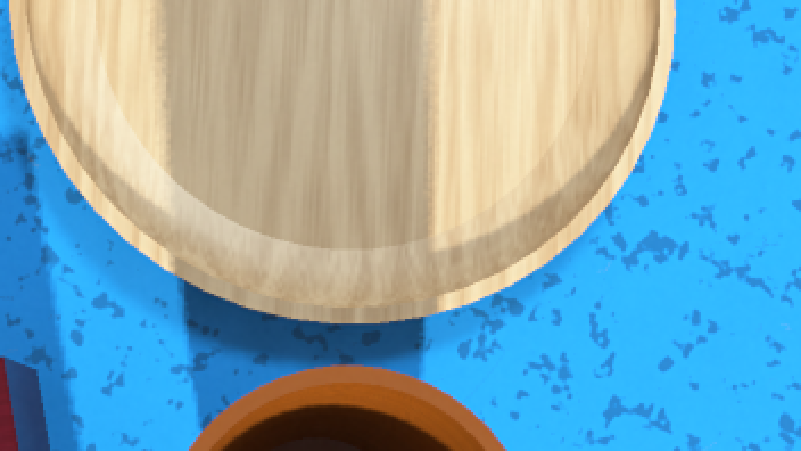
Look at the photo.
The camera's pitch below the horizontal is 77 degrees.
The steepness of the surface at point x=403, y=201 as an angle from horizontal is 0 degrees.
